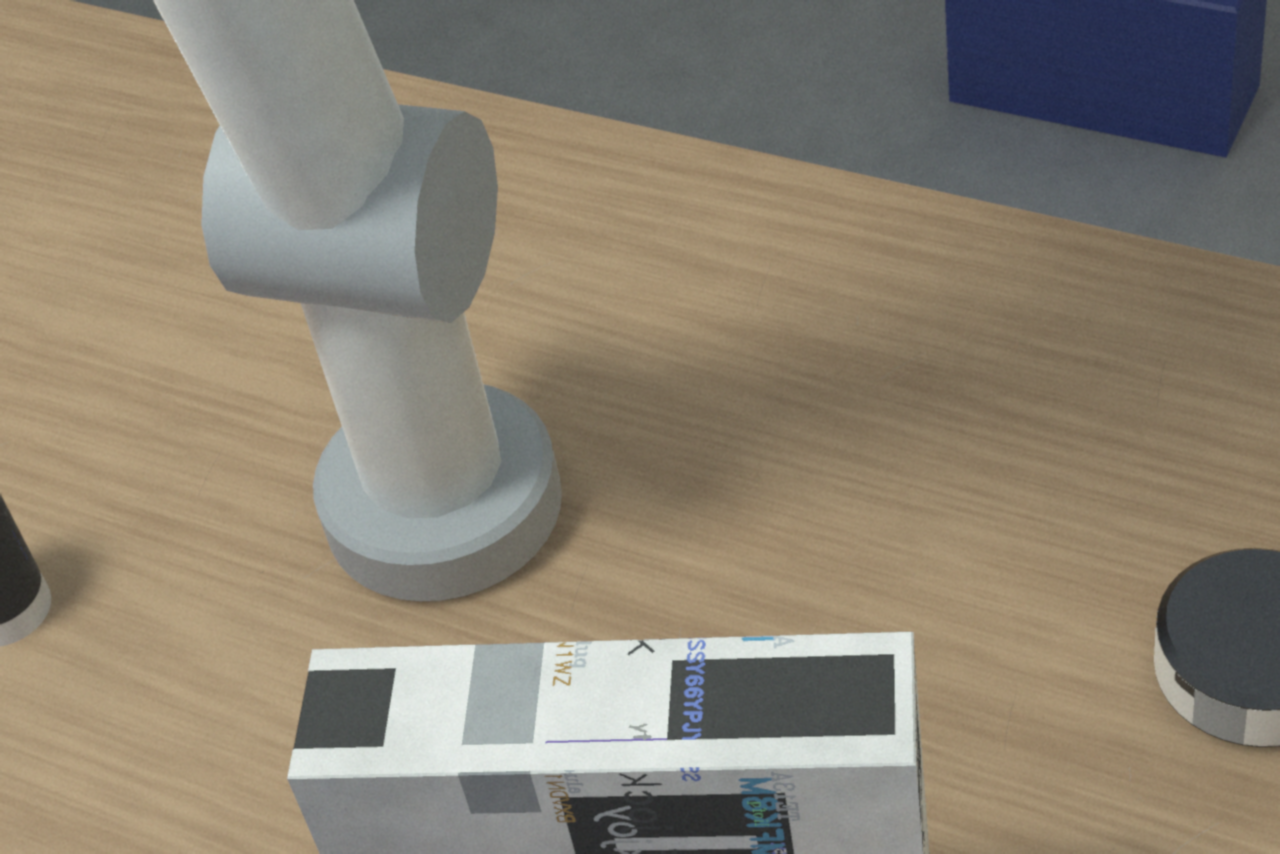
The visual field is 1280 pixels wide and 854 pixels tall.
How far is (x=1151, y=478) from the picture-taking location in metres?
1.071

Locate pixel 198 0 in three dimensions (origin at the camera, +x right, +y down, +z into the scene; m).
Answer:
(-0.156, -0.150, 0.815)

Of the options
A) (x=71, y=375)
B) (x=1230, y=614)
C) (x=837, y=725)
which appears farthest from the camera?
(x=71, y=375)

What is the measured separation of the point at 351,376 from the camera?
100.2cm

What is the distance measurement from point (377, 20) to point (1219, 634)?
206.2 cm

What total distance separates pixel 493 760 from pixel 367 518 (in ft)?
0.911

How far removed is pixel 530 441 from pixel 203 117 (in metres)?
0.376

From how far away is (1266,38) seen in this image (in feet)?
8.581

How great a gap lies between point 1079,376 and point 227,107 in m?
0.456

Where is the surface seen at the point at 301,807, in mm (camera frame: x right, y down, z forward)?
(-123, 138, 836)

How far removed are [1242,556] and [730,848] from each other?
0.949 ft

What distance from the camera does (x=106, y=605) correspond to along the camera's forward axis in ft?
3.619

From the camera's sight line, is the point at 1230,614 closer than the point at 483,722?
No

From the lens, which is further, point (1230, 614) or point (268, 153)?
point (1230, 614)

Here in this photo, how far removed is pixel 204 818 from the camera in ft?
3.322

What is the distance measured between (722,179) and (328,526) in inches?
12.40

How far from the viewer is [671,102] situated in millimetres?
2677

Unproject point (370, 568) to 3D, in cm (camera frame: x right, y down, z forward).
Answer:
(-12.5, 6.5, 106.7)

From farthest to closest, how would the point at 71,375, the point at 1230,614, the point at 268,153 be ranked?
1. the point at 71,375
2. the point at 1230,614
3. the point at 268,153

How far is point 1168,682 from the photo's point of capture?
3.194 feet

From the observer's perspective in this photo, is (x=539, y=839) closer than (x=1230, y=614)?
Yes

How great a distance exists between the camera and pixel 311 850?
39.14 inches

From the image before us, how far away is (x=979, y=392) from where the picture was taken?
1122mm
